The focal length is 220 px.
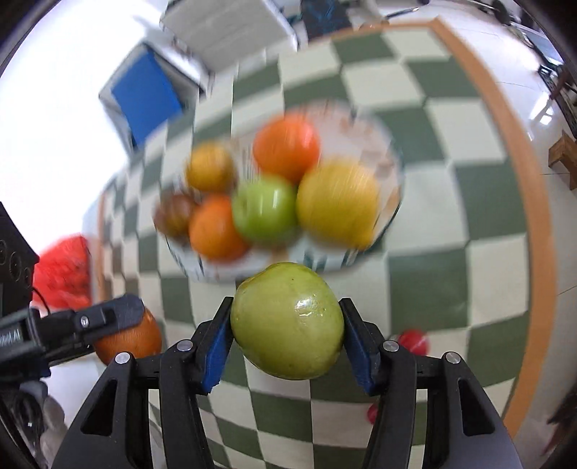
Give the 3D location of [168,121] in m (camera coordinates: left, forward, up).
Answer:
(0.485, 0.715, 0.508)

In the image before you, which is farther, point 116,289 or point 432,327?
point 116,289

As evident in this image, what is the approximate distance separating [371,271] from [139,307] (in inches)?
7.20

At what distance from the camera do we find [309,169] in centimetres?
17.4

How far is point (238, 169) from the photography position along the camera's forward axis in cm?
23.9

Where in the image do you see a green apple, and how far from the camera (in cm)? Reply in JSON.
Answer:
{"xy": [287, 320], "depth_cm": 8.6}

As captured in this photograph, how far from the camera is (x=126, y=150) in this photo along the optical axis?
0.831 meters

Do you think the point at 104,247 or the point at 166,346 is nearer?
the point at 166,346

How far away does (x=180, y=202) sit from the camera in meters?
0.214

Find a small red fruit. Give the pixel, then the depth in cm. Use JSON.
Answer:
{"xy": [414, 341], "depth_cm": 14.6}

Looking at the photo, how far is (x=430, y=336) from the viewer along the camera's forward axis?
15.5 centimetres

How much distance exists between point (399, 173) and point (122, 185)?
0.555m

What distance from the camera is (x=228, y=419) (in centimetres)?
24.2

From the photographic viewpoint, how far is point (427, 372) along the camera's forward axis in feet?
0.188

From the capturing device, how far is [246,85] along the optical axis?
263mm

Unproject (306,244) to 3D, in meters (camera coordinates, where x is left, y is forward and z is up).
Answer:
(-0.017, 0.196, 0.001)

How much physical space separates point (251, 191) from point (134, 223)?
0.337 meters

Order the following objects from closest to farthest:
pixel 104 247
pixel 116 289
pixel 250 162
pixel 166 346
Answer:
pixel 250 162, pixel 166 346, pixel 116 289, pixel 104 247

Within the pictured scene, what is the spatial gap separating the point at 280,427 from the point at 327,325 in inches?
9.04
